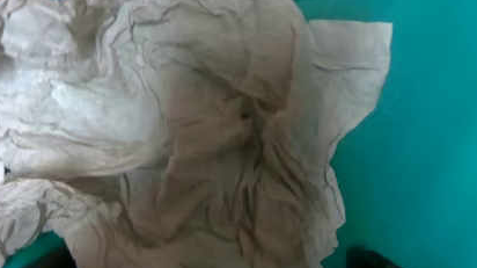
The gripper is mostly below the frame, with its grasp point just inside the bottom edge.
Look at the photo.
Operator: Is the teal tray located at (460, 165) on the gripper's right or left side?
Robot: right
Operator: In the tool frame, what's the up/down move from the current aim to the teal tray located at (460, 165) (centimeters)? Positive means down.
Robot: -2.2
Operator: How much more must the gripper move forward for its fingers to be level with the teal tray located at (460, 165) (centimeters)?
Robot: 1.2
